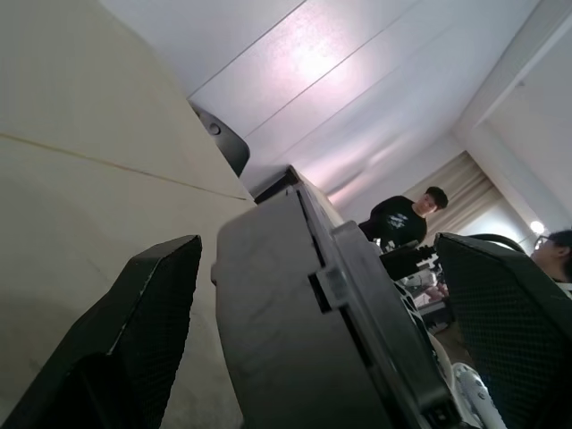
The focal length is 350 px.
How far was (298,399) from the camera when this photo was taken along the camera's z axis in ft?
0.22

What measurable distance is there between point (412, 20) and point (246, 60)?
1.880 ft

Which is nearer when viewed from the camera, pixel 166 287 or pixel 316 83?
pixel 166 287

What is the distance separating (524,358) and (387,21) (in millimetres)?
1126

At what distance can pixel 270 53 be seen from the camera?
86.1cm

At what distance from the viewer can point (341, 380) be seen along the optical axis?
2.63 inches

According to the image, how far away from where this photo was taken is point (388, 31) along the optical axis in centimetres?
104.3

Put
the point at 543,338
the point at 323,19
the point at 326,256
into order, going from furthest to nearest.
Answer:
the point at 323,19, the point at 326,256, the point at 543,338

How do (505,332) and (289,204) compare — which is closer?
(505,332)

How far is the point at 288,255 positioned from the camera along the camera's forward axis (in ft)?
0.29

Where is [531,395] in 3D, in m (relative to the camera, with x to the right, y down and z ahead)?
(0.046, 0.034, 0.065)

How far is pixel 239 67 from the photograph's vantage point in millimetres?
846

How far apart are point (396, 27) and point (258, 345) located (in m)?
1.18

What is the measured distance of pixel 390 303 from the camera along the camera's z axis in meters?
0.07

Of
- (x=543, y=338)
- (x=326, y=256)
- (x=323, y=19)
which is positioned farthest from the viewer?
(x=323, y=19)

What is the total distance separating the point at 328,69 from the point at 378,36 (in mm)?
176

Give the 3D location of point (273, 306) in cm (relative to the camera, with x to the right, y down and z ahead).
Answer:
(-0.3, 2.1, 8.1)

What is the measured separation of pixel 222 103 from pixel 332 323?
3.022 ft

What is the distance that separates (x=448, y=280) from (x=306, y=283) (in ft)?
0.15

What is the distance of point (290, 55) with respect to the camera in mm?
901

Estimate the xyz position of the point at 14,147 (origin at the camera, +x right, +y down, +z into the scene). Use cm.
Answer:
(-15.6, -4.0, 20.0)

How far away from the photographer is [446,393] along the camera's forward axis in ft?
0.21

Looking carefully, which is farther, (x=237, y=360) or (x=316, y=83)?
(x=316, y=83)
